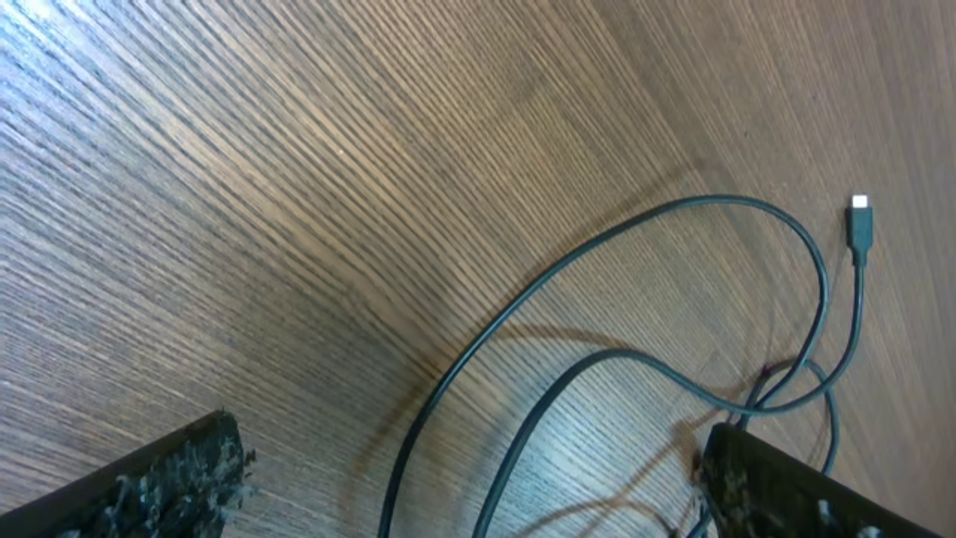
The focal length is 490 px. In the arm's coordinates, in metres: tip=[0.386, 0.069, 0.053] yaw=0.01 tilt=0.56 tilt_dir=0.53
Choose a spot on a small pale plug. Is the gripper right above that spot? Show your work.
Small pale plug: at (859, 202)
Where the gripper would land: (374, 342)
Offset right in the image ≈ 0.287 m
Offset up in the image ≈ 0.040 m
Image right, in the arm's axes = (cos(yaw), sin(yaw)) = (cos(0.01), sin(0.01)) = (1.000, 0.010)
Image up, in the arm's axes = (-sin(yaw), cos(yaw)) = (-0.010, 1.000)
Move = offset right · image right + offset up · image up = 0.287 · (1.000, 0.010) + 0.040 · (-0.010, 1.000) = (0.287, 0.043) m
New position = tip + move = (0.386, 0.069) + (0.287, 0.043) = (0.673, 0.112) m
Distance to move = √(0.287² + 0.043²) = 0.290 m
Lined up (within 0.02 m)? 0.290 ≥ 0.02, so no
